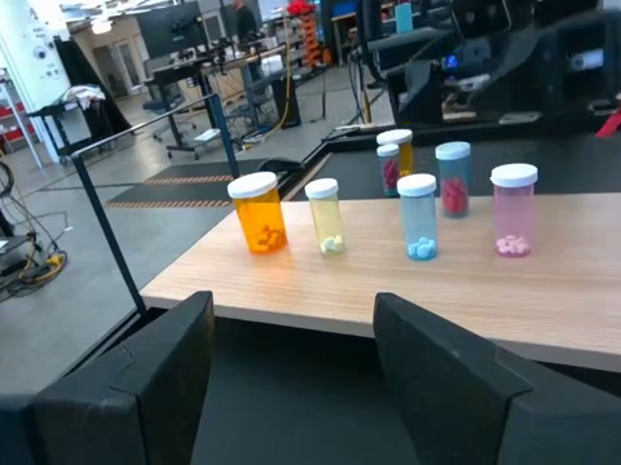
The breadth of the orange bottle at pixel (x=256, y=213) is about 4.0 cm.
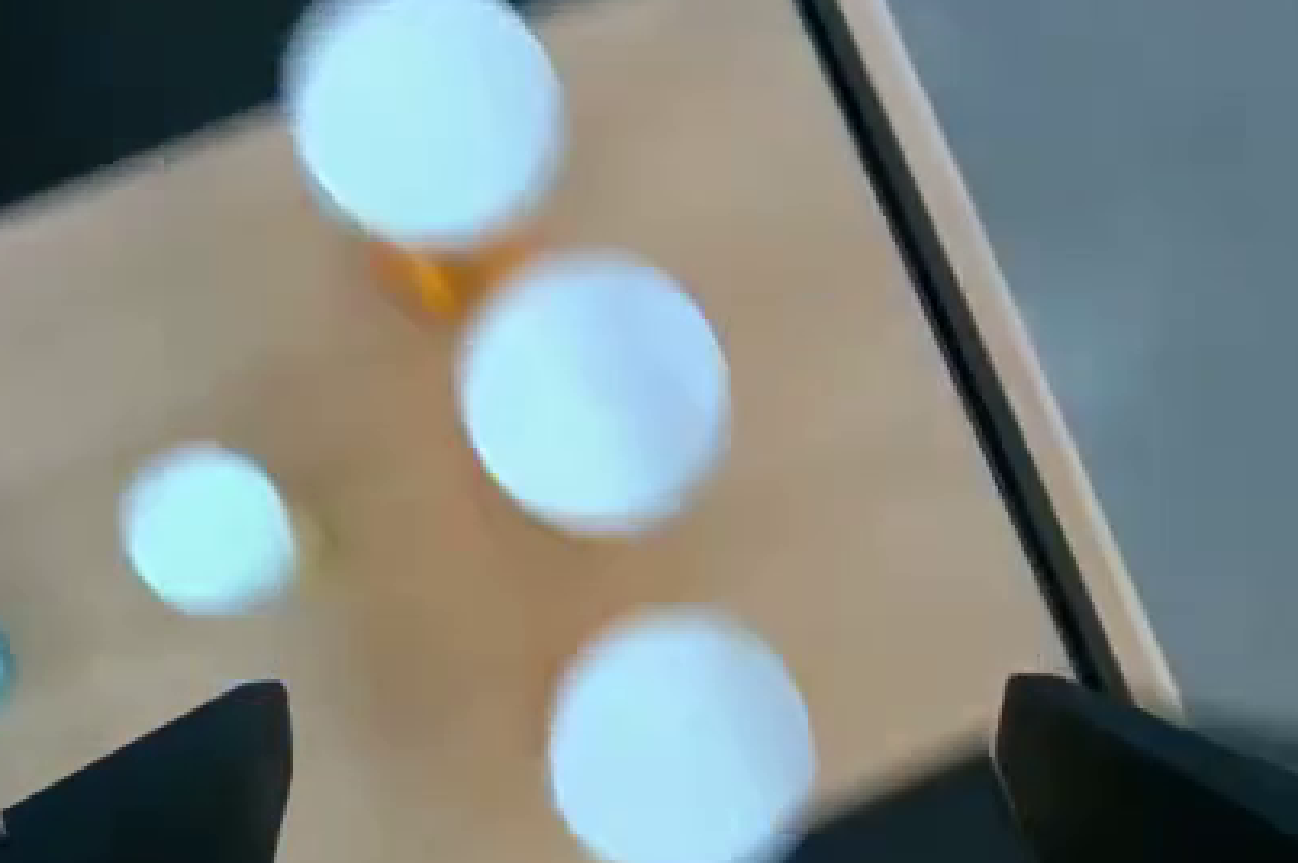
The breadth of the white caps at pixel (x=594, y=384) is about 4.5 cm.
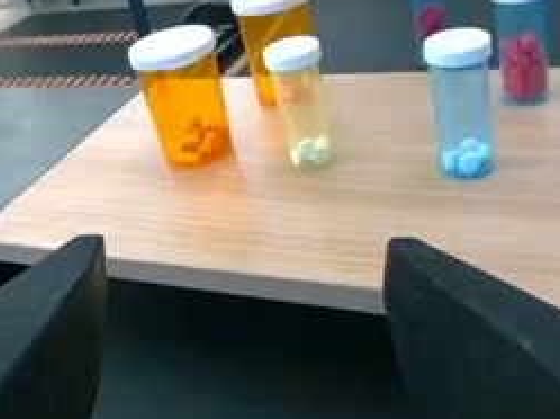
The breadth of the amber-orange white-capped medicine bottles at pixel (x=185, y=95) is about 4.3 cm.
